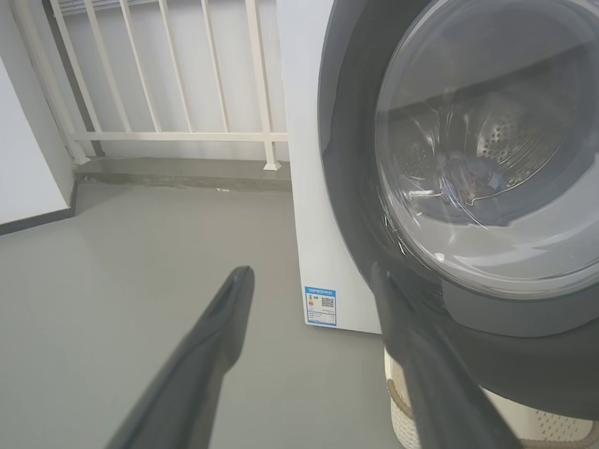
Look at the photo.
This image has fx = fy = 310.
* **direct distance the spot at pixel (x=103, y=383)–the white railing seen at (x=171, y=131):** 1.034 metres
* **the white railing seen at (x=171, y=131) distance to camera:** 1.358 metres
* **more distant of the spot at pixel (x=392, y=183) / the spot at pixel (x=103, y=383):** the spot at pixel (x=103, y=383)
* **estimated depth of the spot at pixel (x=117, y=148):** 1.543 metres
